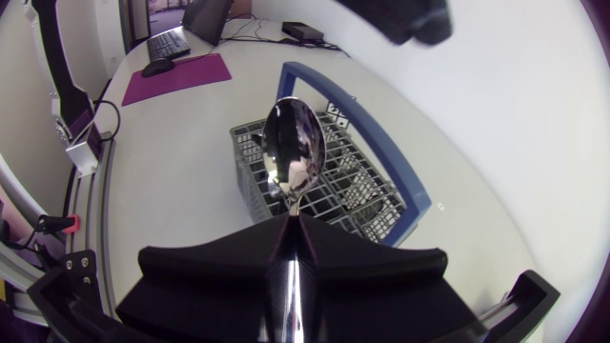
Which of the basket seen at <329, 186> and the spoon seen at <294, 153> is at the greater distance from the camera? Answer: The basket.
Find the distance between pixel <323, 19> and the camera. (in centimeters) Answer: 94.7 cm.
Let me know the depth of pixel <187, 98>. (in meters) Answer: 0.507 m.
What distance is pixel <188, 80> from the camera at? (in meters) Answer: 0.566 m.
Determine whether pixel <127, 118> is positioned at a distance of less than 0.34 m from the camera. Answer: No.
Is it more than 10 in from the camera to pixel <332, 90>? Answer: No.
